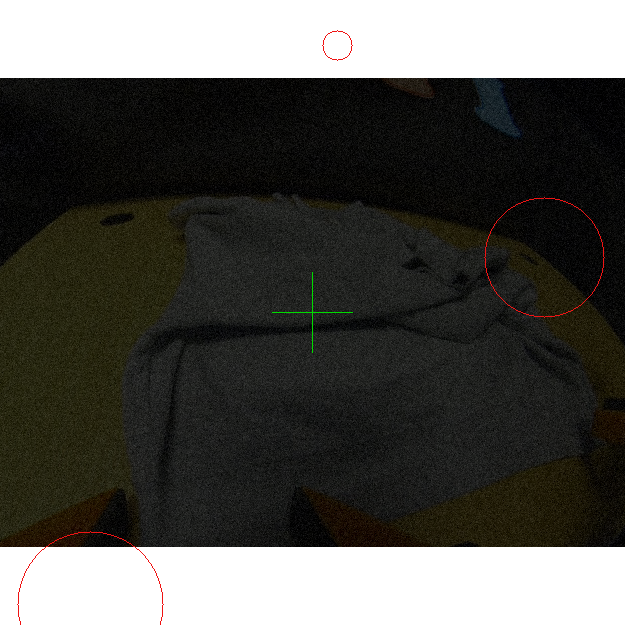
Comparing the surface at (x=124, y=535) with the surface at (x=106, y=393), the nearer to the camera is the surface at (x=124, y=535).
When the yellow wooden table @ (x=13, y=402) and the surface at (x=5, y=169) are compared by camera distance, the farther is the surface at (x=5, y=169).
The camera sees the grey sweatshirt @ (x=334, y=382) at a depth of 18.8 cm.
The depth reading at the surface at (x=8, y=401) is 12.6 cm.
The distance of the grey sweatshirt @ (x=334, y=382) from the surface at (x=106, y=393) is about 13.8 cm.
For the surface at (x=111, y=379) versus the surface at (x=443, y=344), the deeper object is the surface at (x=443, y=344).
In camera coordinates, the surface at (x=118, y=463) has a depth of 12.0 cm.
